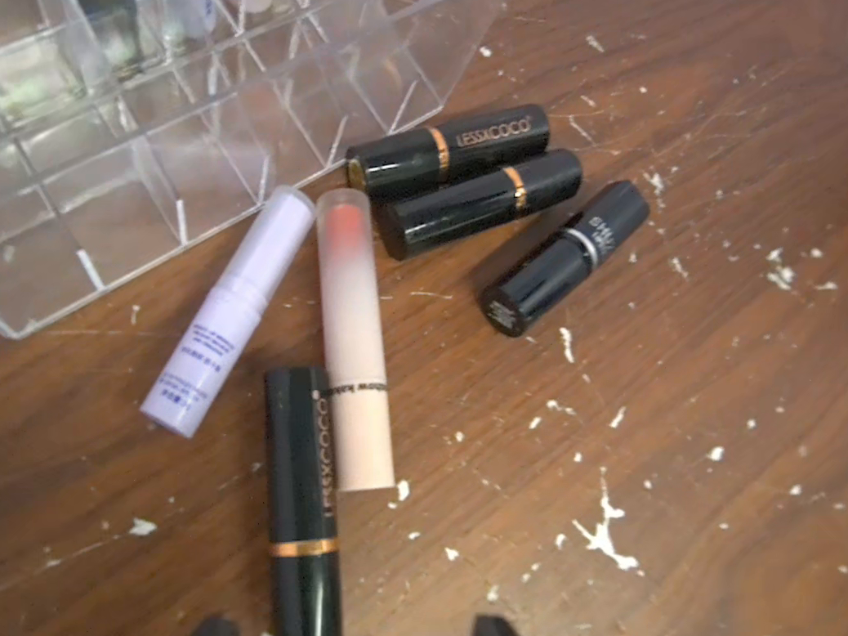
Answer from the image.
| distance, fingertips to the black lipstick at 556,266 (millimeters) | 144 |
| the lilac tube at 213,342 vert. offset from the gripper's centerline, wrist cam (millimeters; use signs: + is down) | -7 |
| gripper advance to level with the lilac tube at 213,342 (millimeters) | 81 |
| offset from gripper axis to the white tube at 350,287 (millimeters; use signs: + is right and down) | (1, -14) |
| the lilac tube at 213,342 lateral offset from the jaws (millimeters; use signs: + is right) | -40 |
